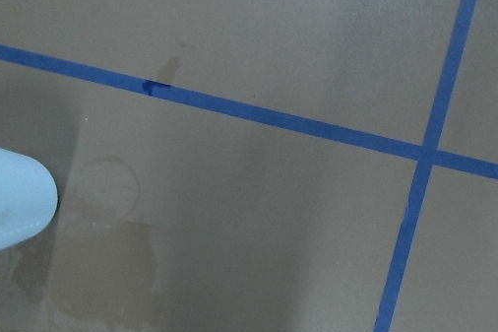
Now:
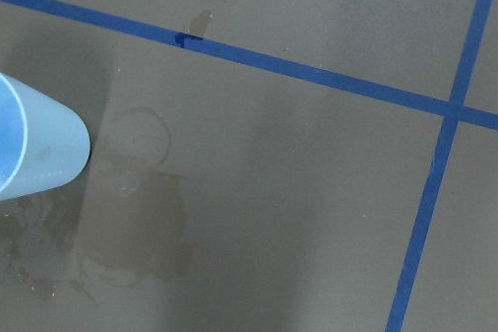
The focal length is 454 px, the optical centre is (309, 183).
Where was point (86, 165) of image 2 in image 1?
[54, 216]
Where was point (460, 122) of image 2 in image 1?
[434, 166]
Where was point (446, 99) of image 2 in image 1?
[419, 143]
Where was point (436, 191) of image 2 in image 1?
[411, 238]
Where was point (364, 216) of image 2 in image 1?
[338, 264]
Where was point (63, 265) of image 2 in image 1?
[33, 317]
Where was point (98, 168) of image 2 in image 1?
[67, 219]
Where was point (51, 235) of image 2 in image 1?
[21, 287]
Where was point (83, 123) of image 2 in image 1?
[49, 174]
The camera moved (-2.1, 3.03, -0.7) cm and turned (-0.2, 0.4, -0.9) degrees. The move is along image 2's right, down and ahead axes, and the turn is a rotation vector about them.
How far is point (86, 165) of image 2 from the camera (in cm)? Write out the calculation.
In image 1: (54, 216)
Lens distortion: small
Without the rotation = (54, 216) rotated by (0.2, -0.4, 0.9) degrees = (49, 210)
Shift in y = 210 - 165 = 45 px
Pixels from centre = 210 - 183 = 27 px
Depth = (focal length · move down - pixels from centre · move ahead) / shift = (454 · 3.03 - 27 · (-0.7)) / 45 = (1375.62 - (-18.9)) / 45 = 1394.52 / 45 = 31.0 cm
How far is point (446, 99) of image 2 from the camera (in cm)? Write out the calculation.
In image 1: (419, 143)
Lens distortion: small
Without the rotation = (419, 143) rotated by (0.2, -0.4, 0.9) degrees = (416, 143)
Shift in y = 143 - 99 = 44 px
Pixels from centre = 143 - 183 = -40 px
Depth = (focal length · move down - pixels from centre · move ahead) / shift = (454 · 3.03 - (-40) · (-0.7)) / 44 = (1375.62 - 28) / 44 = 1347.62 / 44 = 30.6 cm
